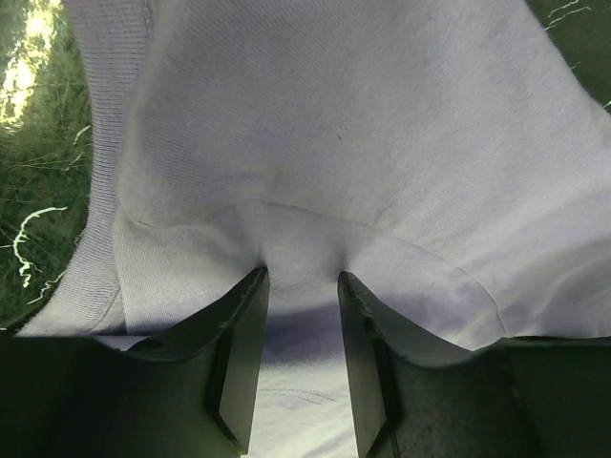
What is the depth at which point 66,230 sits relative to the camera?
118 mm

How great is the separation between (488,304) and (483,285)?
0.065 feet

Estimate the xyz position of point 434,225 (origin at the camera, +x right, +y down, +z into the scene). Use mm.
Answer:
(52, -3, 150)

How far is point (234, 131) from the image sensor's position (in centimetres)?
10.8

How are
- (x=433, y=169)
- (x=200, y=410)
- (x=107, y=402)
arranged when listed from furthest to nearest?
(x=433, y=169)
(x=200, y=410)
(x=107, y=402)

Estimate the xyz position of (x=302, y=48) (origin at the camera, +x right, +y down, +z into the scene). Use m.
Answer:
(-0.001, -0.049, 0.098)

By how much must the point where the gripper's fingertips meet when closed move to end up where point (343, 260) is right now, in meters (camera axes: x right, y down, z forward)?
(0.017, -0.008, 0.004)

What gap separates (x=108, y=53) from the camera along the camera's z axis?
0.291 ft

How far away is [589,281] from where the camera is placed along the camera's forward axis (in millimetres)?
209

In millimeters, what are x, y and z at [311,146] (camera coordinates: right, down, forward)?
(1, -27, 117)

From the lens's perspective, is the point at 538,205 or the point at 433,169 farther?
the point at 538,205

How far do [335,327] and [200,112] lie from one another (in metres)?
0.122

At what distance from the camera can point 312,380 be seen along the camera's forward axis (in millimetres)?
213

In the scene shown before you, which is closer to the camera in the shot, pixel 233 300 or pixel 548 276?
pixel 233 300

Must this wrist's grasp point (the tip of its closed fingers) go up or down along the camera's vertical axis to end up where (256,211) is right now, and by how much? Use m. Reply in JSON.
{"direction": "up", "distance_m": 0.027}

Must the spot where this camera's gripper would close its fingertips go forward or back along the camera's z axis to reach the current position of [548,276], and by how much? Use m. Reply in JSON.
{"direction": "forward", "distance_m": 0.046}

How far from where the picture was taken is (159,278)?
140 millimetres

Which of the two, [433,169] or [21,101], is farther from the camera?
[433,169]

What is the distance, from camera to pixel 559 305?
0.713ft

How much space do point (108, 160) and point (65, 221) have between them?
0.028m

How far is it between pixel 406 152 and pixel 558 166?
0.220ft

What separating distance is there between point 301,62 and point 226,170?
0.038m

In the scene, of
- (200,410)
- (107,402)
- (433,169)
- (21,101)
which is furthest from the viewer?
(433,169)

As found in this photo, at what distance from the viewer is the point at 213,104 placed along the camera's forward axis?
102 mm

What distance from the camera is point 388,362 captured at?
6.6cm

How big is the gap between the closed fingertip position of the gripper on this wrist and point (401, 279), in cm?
4.9

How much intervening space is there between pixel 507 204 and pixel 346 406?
0.172 meters
